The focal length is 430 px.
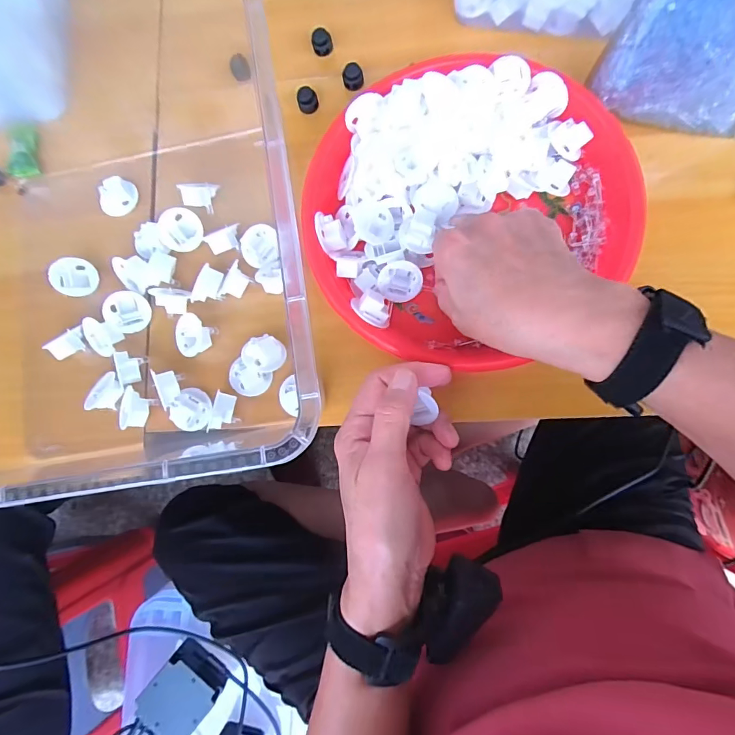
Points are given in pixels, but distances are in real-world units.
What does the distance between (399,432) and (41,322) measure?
0.368 meters

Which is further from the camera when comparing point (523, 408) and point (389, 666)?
point (523, 408)

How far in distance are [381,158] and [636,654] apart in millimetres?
354

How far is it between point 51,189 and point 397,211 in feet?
1.015

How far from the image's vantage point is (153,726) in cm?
48.5

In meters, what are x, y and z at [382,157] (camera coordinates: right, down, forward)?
(0.011, -0.153, 0.313)

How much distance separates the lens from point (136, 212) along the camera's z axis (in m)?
0.372

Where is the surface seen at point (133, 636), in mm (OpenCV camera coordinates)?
(-291, 333, 534)

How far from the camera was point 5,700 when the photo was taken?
1.295 feet

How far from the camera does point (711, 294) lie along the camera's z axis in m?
0.314

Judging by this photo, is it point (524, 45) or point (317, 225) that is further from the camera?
point (524, 45)

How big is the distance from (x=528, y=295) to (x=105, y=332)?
1.032ft

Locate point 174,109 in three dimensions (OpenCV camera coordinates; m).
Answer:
(-0.180, -0.240, 0.401)

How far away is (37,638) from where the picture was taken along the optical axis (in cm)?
42.2

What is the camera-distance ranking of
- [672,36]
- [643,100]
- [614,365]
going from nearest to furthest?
[614,365]
[672,36]
[643,100]

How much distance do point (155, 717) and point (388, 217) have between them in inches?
23.31

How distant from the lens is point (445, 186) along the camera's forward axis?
0.322 metres

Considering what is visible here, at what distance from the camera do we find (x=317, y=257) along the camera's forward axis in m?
0.320

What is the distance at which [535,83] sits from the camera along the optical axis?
323mm

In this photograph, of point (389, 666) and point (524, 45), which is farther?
point (524, 45)

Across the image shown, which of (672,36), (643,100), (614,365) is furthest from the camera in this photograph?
(643,100)

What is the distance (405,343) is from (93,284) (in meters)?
0.265

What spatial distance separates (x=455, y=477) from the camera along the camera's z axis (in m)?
0.598
